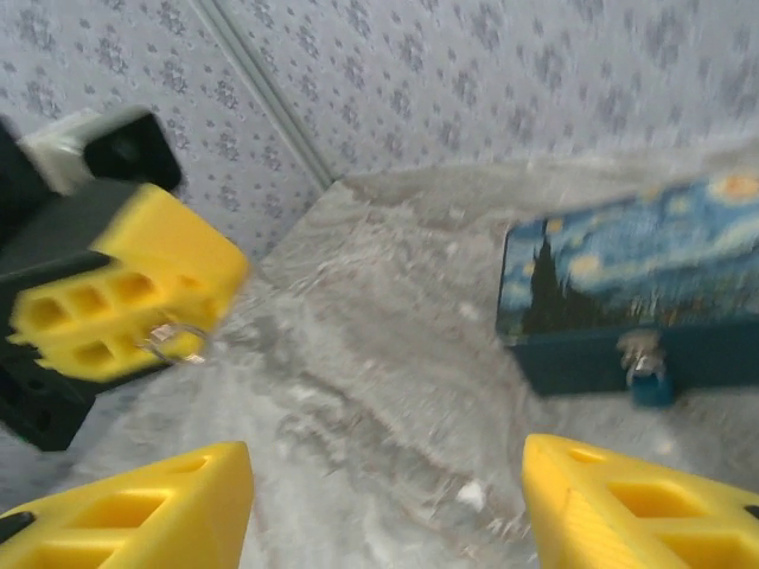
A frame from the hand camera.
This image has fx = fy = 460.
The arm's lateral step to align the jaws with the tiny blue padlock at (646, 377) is seven inches right.
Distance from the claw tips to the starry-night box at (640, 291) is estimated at ten inches.
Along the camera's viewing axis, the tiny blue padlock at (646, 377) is eleven inches out.
